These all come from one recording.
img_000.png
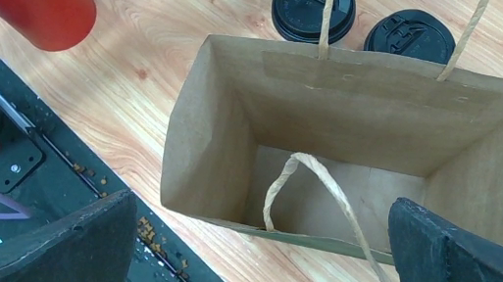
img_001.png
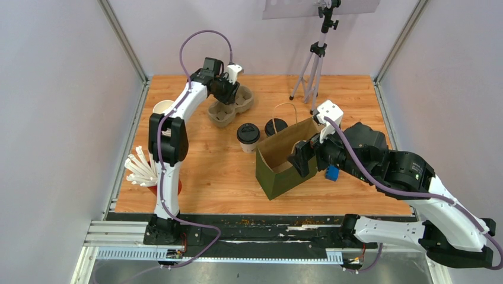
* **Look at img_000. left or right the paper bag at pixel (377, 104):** right
